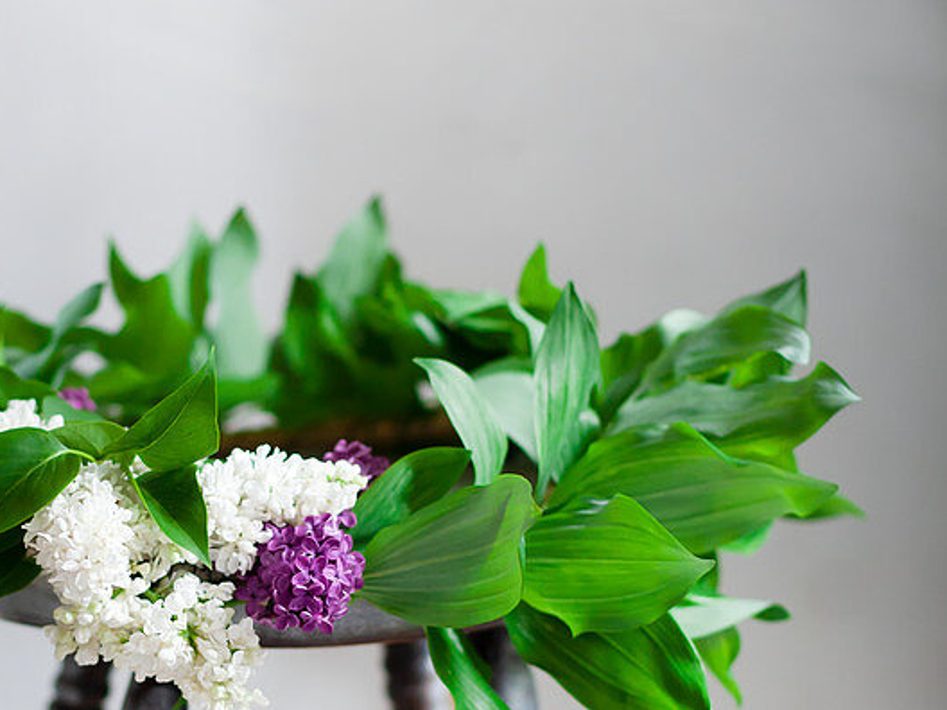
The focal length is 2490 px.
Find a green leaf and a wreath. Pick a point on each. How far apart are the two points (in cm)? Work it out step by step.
Green leaf: pixel (691, 484), depth ≈ 107.4 cm
Wreath: pixel (339, 472), depth ≈ 105.2 cm
Difference across the image ≈ 15.2 cm
Depth difference = 107.4 − 105.2 = 2.2 cm
Total distance = √(difference across the image² + depth difference²) = √(15.2² + 2.2²) = 15.4 cm
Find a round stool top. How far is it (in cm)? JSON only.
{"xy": [341, 635], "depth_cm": 107.7}
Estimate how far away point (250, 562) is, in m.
1.030
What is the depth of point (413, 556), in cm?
103.5
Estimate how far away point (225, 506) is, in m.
1.028
